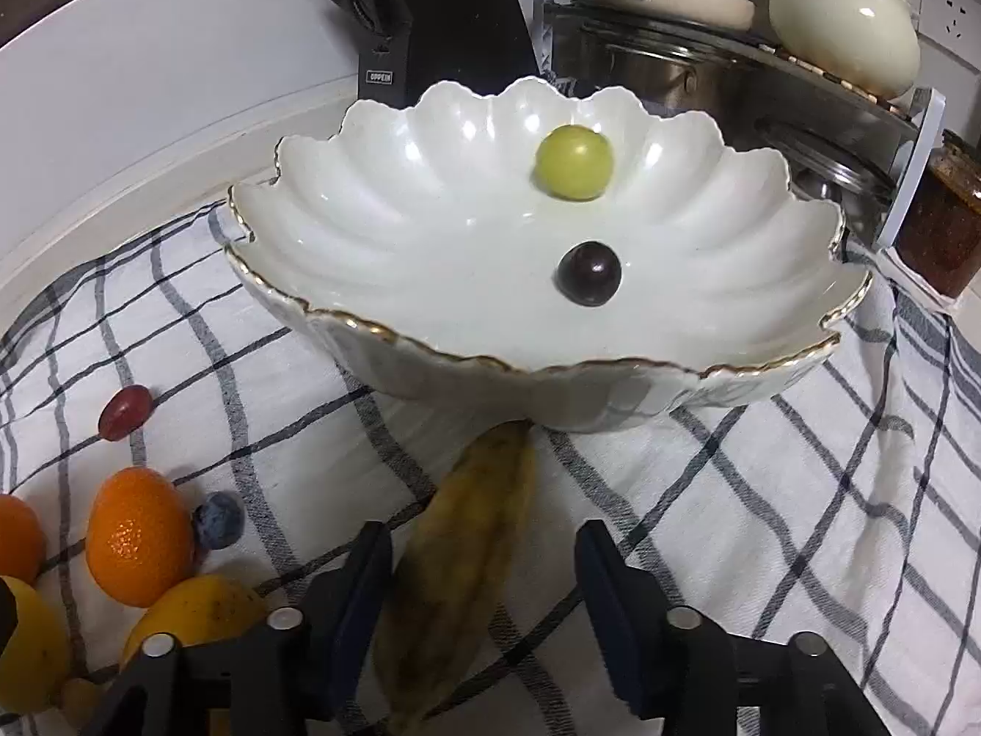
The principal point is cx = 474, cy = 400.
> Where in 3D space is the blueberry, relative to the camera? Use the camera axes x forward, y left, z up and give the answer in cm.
(13.4, 9.1, -3.7)
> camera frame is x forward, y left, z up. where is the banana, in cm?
(11.3, 0.5, -4.1)
